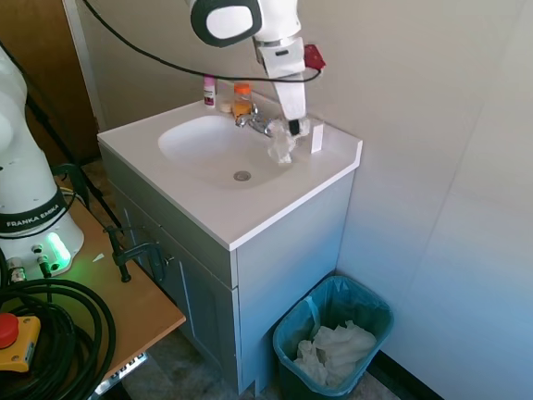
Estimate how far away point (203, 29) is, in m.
0.560
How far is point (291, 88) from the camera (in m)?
0.606
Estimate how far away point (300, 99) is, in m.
0.618
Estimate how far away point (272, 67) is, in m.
0.590
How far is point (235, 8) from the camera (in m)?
0.543
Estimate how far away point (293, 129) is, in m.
0.764
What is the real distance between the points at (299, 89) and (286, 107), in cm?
3.9
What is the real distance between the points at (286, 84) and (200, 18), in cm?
16.6
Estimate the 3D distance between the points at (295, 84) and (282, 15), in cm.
11.0
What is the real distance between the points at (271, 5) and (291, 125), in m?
0.250
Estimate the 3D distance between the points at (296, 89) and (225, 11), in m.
0.162
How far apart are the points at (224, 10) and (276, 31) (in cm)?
9.4
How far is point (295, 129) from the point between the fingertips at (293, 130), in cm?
1.2
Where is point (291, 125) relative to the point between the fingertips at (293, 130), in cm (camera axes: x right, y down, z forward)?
-0.7, -0.7, -2.2
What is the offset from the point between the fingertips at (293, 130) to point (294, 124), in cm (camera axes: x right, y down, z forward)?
0.1, -0.9, -2.2
